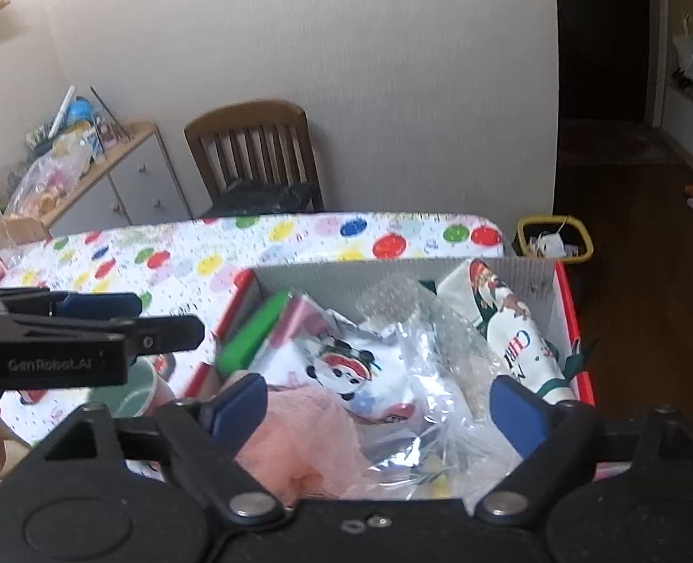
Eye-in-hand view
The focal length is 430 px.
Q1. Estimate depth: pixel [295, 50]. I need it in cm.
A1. 109.3 centimetres

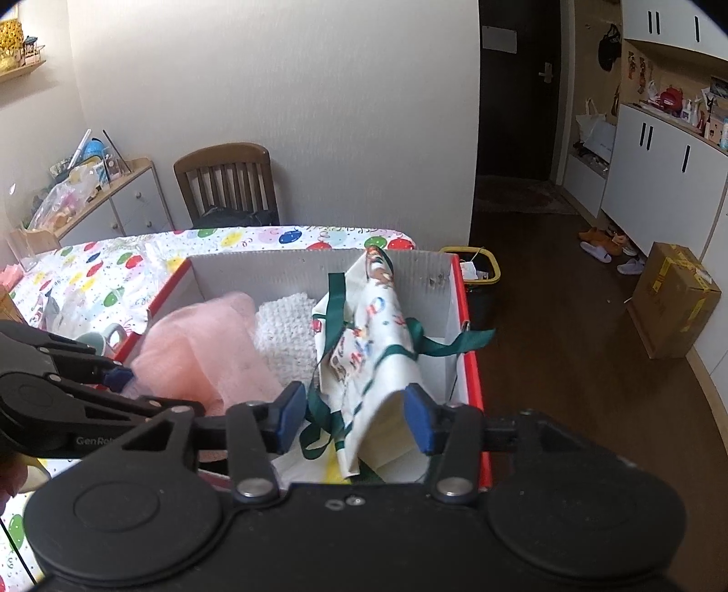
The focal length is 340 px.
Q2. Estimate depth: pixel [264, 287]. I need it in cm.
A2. 34.3 centimetres

